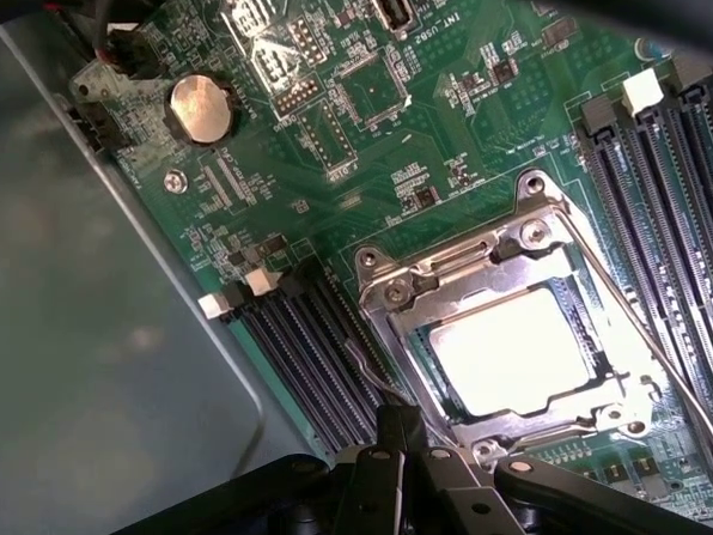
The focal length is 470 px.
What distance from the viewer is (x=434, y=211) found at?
14.8 centimetres

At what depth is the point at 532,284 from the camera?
0.467 ft

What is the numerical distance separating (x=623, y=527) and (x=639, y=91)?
9.2cm

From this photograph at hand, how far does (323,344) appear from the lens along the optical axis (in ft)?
0.563

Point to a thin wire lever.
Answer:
(634, 317)

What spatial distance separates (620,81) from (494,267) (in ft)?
0.197

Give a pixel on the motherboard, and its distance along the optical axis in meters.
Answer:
(376, 137), 0.142 meters

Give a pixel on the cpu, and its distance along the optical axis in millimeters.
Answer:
[513,360], 153 millimeters

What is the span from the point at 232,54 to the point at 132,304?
0.273 ft

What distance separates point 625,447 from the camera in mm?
166

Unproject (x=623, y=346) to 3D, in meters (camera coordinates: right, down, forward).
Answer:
(0.086, 0.025, 0.149)

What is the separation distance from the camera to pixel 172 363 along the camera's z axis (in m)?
0.154

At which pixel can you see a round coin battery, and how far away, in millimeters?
[203,109], 144 millimeters

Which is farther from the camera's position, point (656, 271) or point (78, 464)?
point (656, 271)

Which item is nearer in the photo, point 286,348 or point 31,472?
point 31,472

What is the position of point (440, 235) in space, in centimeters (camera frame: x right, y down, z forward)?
(2.7, -1.0, 15.0)

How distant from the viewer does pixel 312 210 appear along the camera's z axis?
156 millimetres

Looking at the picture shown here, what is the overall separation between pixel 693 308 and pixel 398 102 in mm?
109

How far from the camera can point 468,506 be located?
0.081m

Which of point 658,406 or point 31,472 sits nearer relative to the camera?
point 31,472

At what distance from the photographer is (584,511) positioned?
0.082 metres
